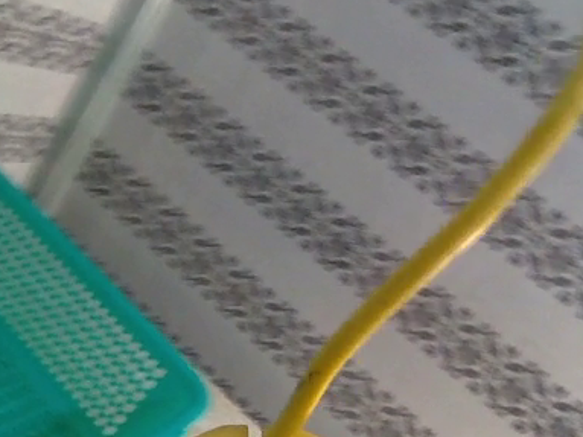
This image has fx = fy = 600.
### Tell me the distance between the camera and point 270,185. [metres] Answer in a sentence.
The image puts point 270,185 at a depth of 0.70 metres.

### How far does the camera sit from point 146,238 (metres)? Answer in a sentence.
Relative to the camera, point 146,238 sits at a depth of 0.76 metres.

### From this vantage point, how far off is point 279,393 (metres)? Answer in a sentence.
The camera is separated from point 279,393 by 0.72 metres.

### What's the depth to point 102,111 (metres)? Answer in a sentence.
Seen from the camera, point 102,111 lies at a depth of 0.75 metres.

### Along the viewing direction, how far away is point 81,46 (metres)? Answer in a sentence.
The distance from the camera to point 81,46 is 0.69 metres.

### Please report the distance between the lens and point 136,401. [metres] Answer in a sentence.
Point 136,401 has a depth from the camera of 0.49 metres.

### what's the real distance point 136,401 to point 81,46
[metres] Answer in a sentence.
The vector from point 136,401 to point 81,46 has a length of 0.42 metres.

